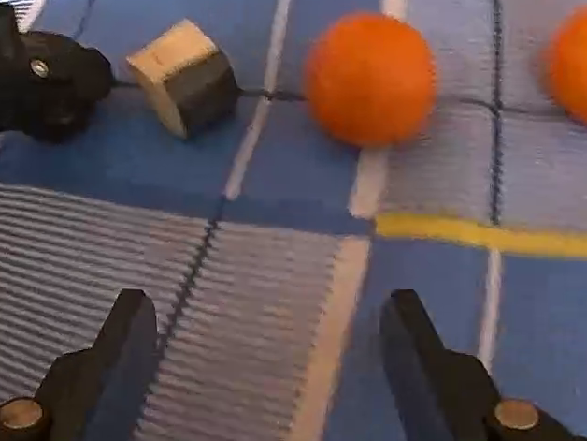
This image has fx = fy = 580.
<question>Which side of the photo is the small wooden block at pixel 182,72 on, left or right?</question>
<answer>left</answer>
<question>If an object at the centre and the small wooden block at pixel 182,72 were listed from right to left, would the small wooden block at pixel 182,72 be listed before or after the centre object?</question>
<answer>after</answer>
